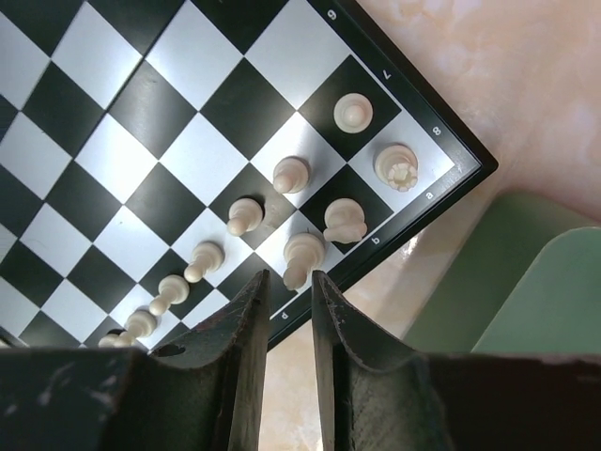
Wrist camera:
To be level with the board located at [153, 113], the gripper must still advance 68 mm.
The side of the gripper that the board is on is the left.
